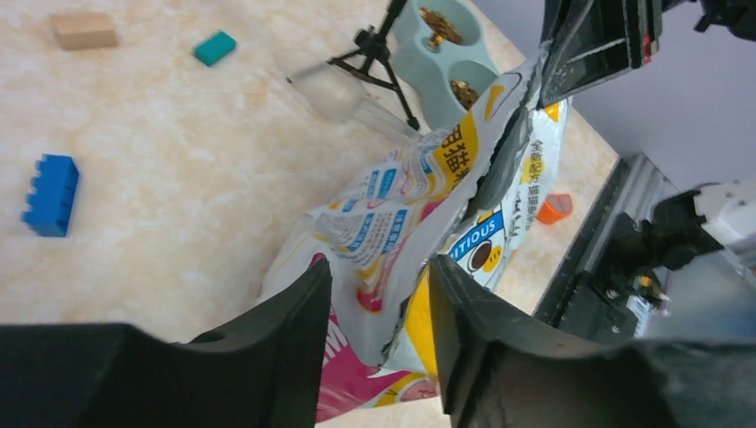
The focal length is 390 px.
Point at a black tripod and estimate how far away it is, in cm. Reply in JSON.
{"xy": [368, 39], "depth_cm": 49.6}
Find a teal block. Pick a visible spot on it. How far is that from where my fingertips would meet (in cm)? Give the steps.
Where the fingertips would meet: pixel (384, 264), depth: about 14.9 cm
Teal block: pixel (218, 45), depth: about 46.7 cm
Forward = object depth - fingertip depth = 46.7 - 14.9 = 31.8 cm
Right of the fingertips: about -20.2 cm
Down from the fingertips: about -22.6 cm
Straight-line distance = sqrt(forward^2 + right^2 + down^2) = sqrt(31.8^2 + (-20.2)^2 + (-22.6)^2) = 43.9 cm
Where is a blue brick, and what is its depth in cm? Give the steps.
Position in the image: (45, 218)
Edges: (41, 236), (60, 155)
Size in the image = sqrt((60 - 41)^2 + (236 - 155)^2) = 83 px
Actual size: about 7.0 cm
Depth = focal length * actual size / size in the image = 390 * 7.0 / 83 = 32.9 cm
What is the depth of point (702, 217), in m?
0.49
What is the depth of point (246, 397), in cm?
5.8
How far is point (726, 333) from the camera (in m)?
0.03
